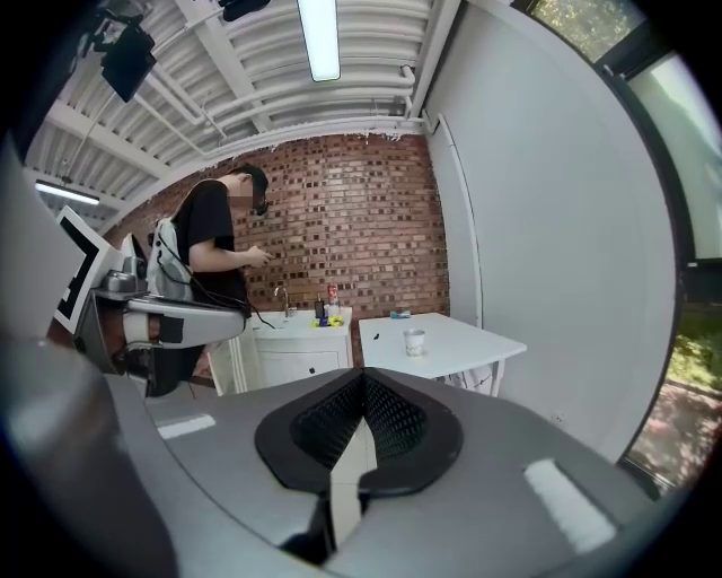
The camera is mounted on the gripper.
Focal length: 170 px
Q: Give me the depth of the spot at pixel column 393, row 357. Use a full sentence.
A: In camera coordinates, the spot at pixel column 393, row 357 has a depth of 56.3 cm.
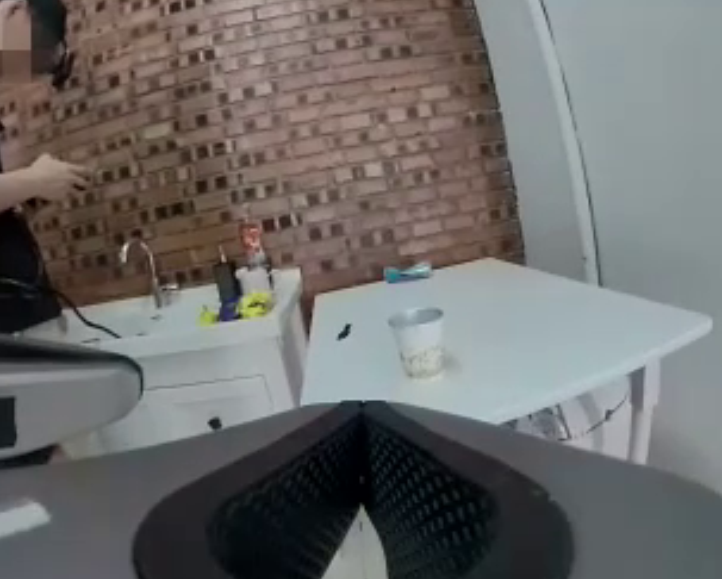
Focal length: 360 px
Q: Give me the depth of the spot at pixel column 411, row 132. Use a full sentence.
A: In camera coordinates, the spot at pixel column 411, row 132 has a depth of 116.7 cm.
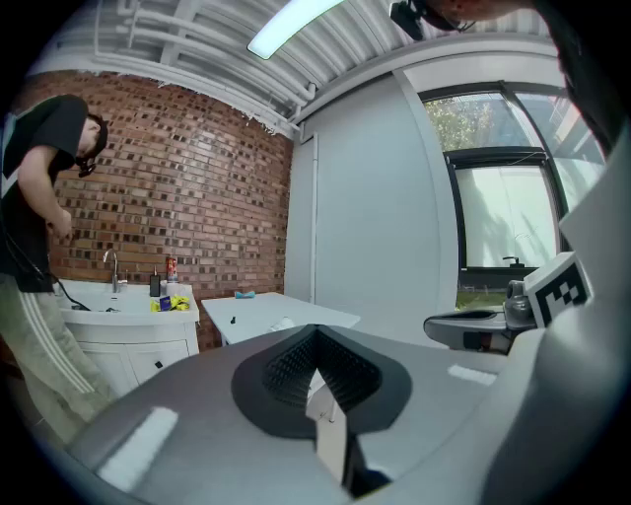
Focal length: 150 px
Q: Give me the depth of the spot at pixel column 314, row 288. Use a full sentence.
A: In camera coordinates, the spot at pixel column 314, row 288 has a depth of 118.9 cm.
